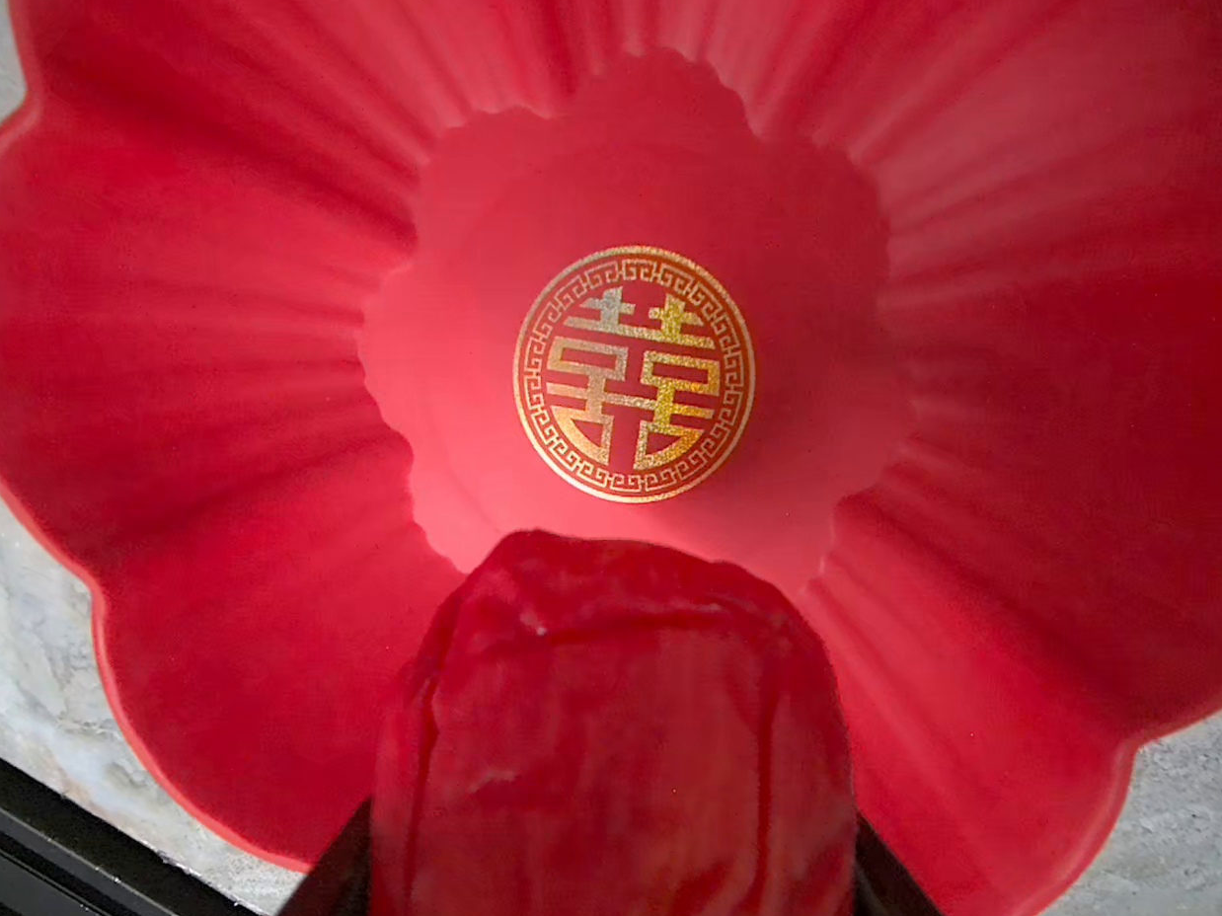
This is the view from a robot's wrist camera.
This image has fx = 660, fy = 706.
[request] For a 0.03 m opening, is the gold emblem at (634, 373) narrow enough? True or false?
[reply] false
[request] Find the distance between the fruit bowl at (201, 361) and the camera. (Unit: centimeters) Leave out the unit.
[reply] 15.1
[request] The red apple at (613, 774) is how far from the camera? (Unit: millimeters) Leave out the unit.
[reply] 64
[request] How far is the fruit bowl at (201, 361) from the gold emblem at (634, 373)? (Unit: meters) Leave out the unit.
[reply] 0.101
